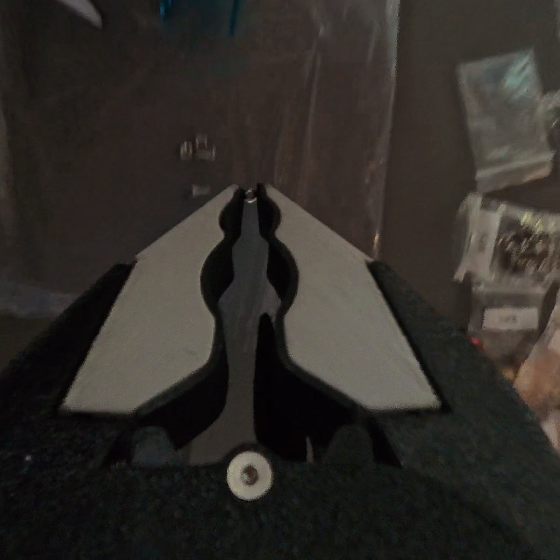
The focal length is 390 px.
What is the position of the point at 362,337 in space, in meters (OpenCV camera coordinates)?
(0.016, 0.010, 0.079)

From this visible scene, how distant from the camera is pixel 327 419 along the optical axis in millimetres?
73

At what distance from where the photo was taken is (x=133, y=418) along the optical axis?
0.07 m

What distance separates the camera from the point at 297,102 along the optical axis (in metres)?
0.17

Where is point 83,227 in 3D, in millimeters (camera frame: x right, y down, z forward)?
(-88, -25, 164)

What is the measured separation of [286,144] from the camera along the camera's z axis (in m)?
0.17

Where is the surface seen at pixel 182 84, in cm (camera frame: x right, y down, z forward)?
(-4.4, -8.8, 15.8)

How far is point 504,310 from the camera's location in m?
0.20

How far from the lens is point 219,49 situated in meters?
0.16

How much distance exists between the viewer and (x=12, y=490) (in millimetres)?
56

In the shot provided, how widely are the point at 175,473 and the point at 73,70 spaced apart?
0.549 ft

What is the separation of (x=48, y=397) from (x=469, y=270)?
186 mm

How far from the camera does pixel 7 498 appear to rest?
2.17 inches

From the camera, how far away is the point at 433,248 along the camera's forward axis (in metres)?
0.19

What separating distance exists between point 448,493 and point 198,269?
2.46 inches
